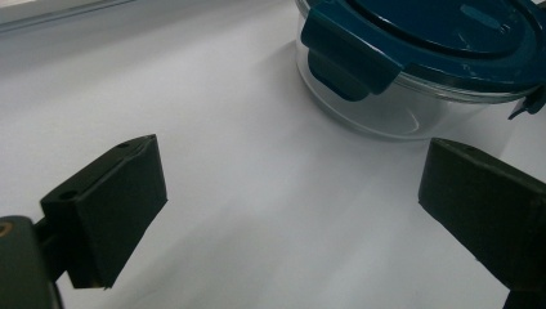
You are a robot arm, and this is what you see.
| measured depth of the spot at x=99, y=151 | 14 cm |
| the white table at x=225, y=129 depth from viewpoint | 17 cm |
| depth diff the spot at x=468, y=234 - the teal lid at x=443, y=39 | -5 cm |
